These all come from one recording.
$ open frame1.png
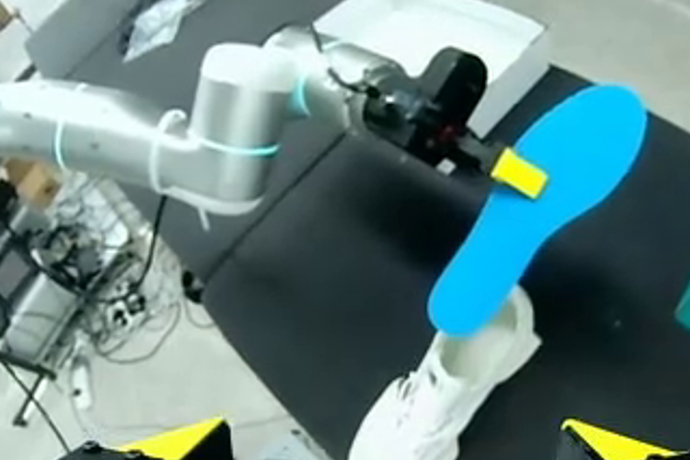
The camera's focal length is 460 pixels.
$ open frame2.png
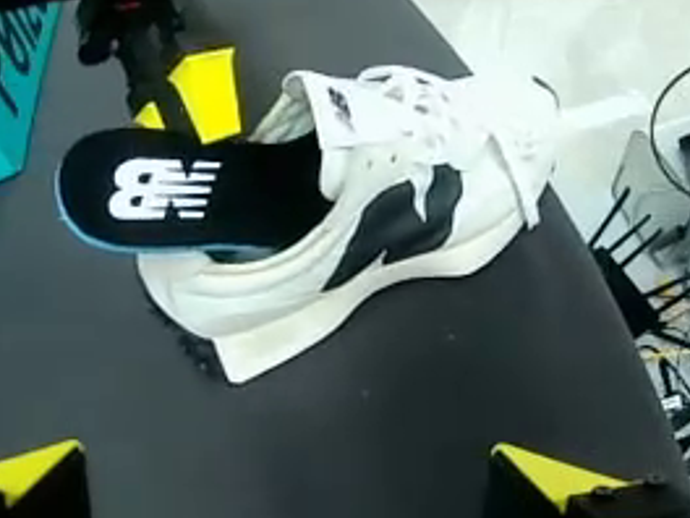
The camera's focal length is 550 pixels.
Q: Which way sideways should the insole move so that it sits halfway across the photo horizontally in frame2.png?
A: Right
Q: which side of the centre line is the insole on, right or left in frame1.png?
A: Right
